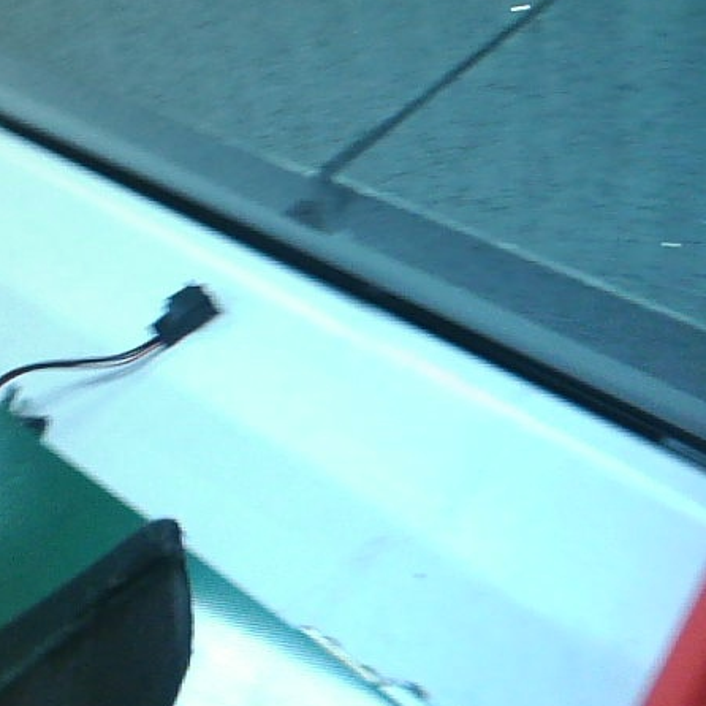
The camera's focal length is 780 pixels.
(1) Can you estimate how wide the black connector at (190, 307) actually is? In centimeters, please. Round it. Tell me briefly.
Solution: The black connector at (190, 307) is roughly 2 centimeters across.
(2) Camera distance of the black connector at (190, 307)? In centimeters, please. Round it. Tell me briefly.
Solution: Seen from the camera, the black connector at (190, 307) lies at a depth of 43 centimeters.
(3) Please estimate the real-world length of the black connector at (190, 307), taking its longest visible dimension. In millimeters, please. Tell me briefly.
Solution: The estimated length of the black connector at (190, 307) is 35 millimeters.
